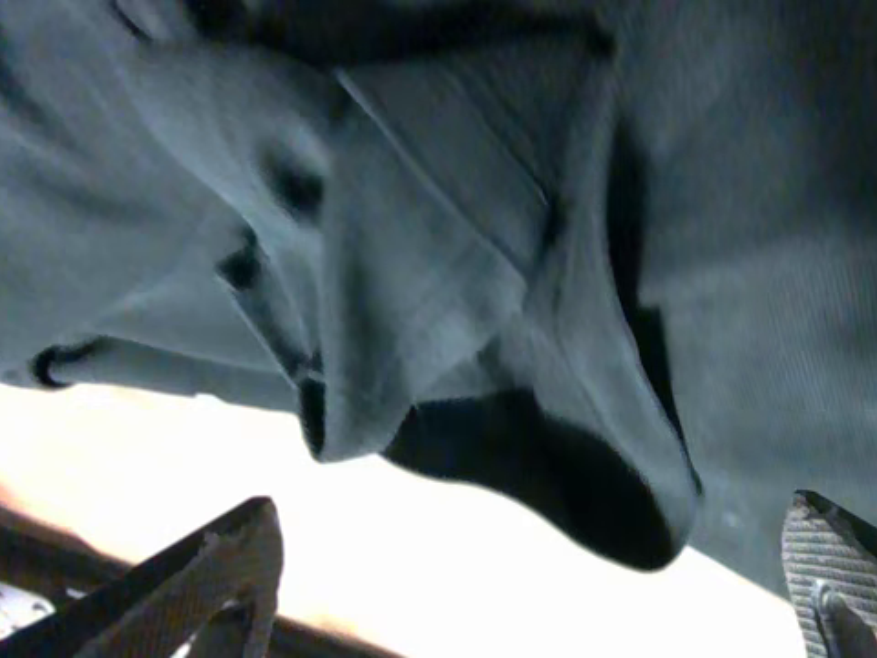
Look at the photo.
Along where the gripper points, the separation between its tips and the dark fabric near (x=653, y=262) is 0.05 meters.
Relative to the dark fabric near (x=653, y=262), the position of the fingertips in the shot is lower.
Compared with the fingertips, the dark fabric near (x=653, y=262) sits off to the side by 0.03 meters to the right.
